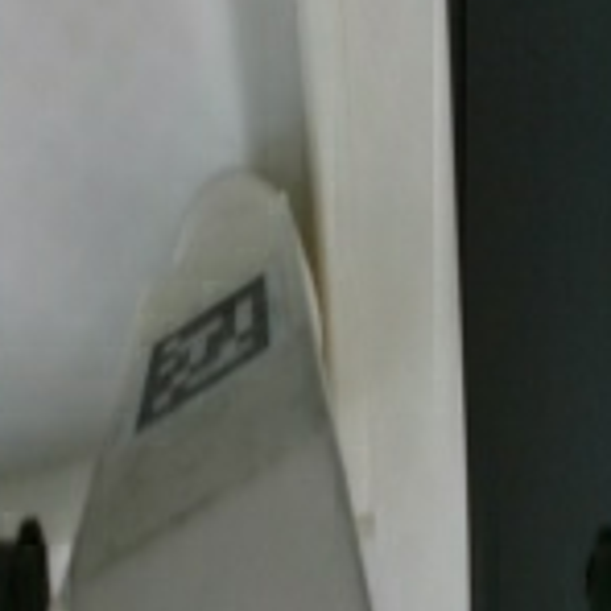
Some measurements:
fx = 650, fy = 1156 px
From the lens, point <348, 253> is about 13.1 cm away.
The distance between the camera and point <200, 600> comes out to 6.8 cm.
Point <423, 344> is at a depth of 13.6 cm.
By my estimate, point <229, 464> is 6.9 cm from the camera.
